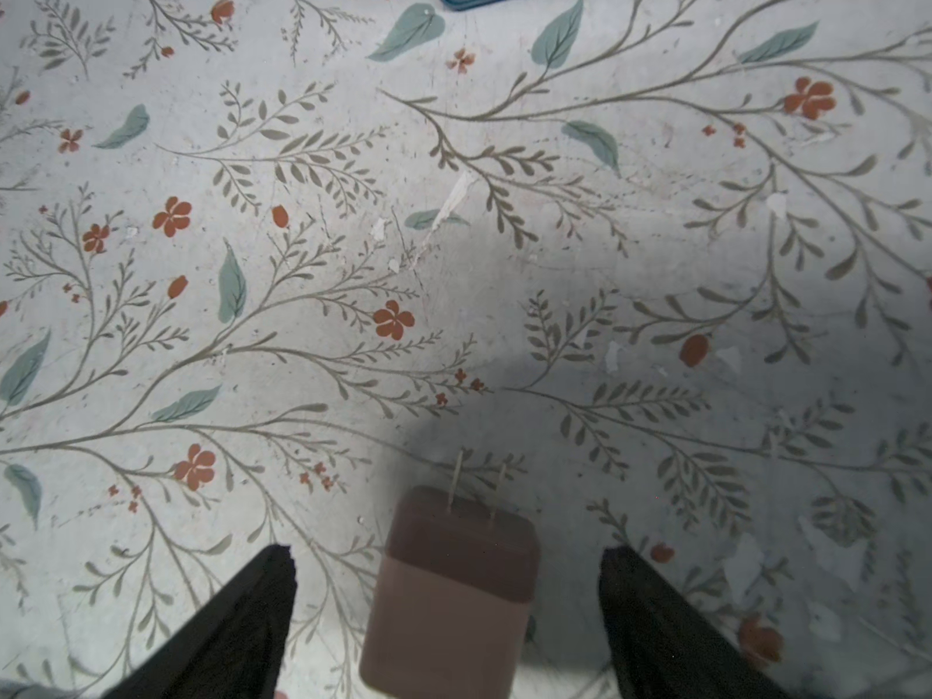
on the wrist cam picture how far up or down is the pink plug at [453, 600] from where the fingers aim
Use centimeters. Format: JSON Use signs: + is up.
Answer:
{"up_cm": -1.5}
Sideways adjustment for the pink plug at [453, 600] (centimeters)? Format: JSON Count right as positive.
Answer:
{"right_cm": -0.1}
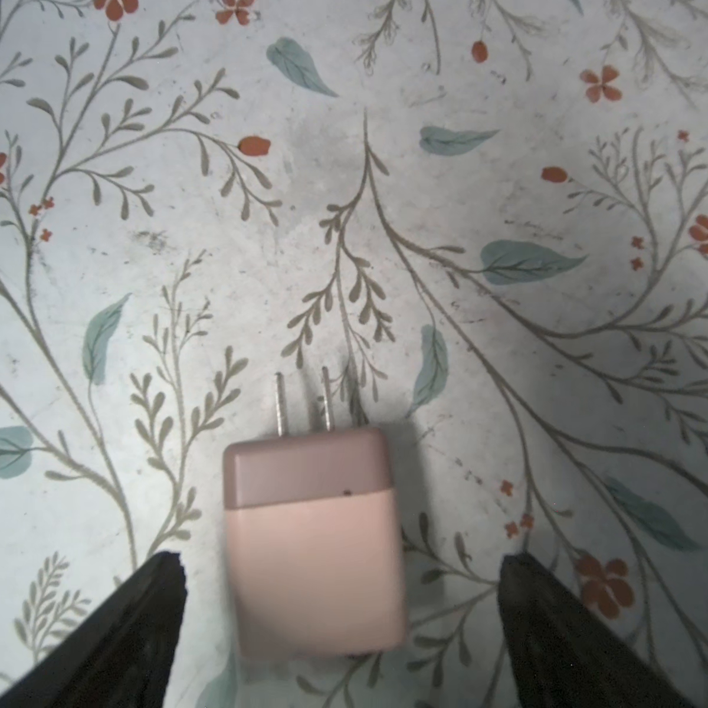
on the wrist cam picture how far up or down is the pale pink cube-shaped plug at [315, 551] from where the fingers aim
Use centimeters. Format: JSON Positive means up.
Answer:
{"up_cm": 0.5}
Sideways adjustment for the pale pink cube-shaped plug at [315, 551] (centimeters)? Format: JSON Count right as positive.
Answer:
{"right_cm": -0.9}
